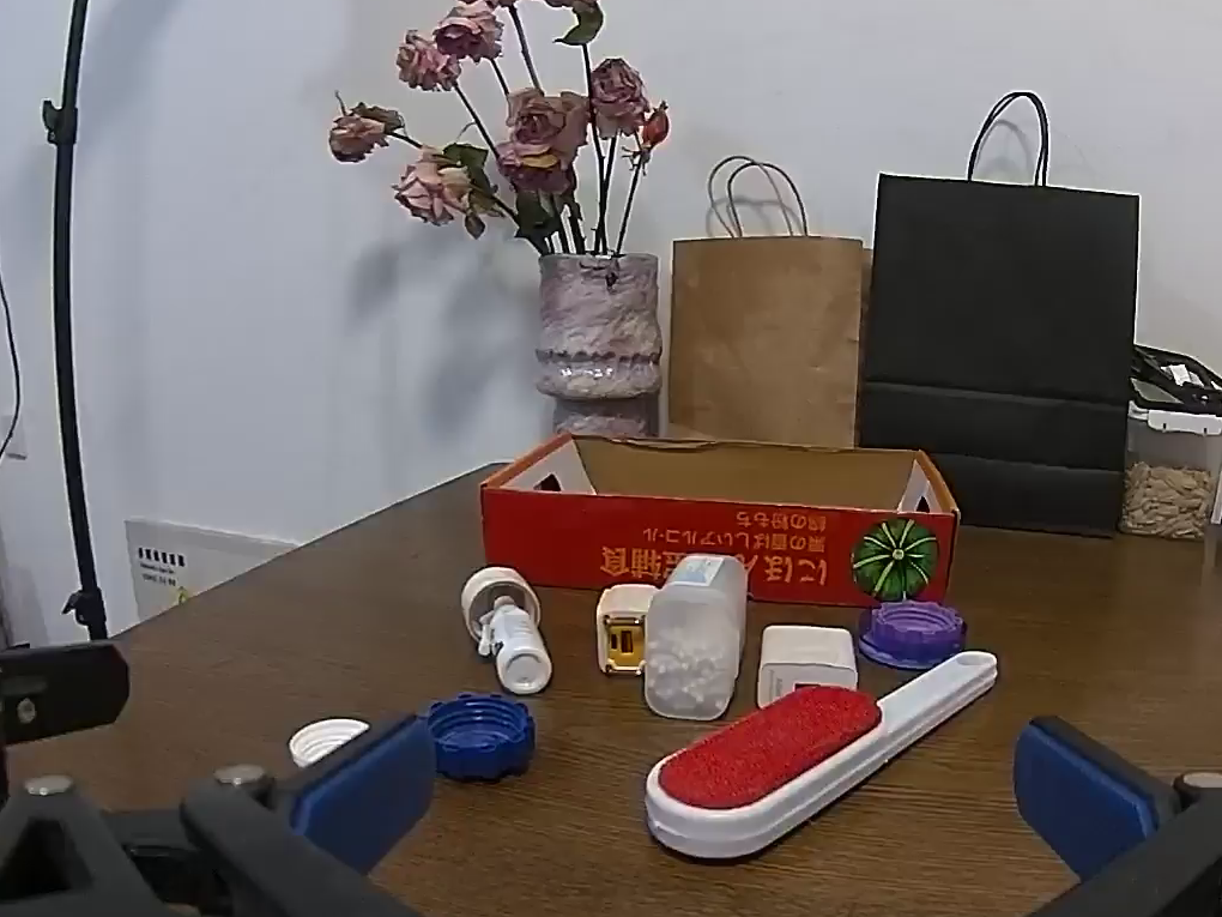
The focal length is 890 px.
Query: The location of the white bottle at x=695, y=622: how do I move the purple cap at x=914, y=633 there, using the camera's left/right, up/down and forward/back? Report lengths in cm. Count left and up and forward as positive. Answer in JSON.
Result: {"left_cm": 12.3, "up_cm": 1.6, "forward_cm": -7.0}
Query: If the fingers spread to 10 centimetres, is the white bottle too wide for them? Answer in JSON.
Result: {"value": false}
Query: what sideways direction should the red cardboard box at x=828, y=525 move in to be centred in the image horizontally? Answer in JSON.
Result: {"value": "left"}
